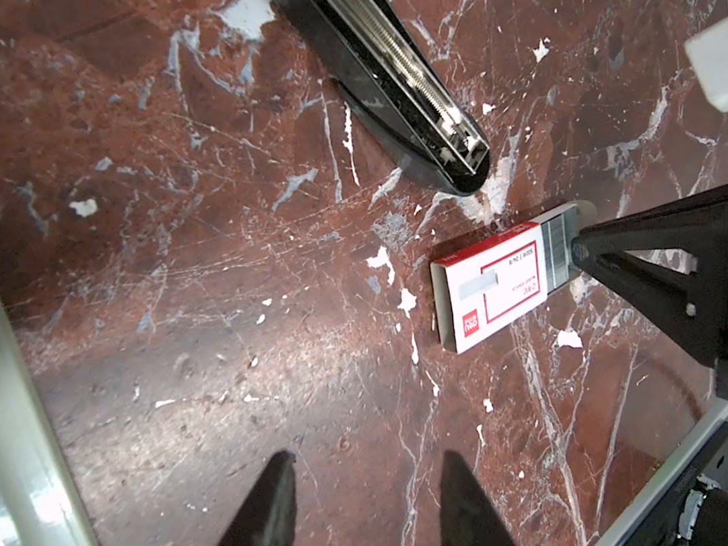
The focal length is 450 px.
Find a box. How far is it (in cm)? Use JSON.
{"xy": [496, 279], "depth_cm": 21.9}
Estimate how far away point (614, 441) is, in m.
0.32
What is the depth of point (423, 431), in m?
0.21
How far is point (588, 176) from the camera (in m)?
0.27
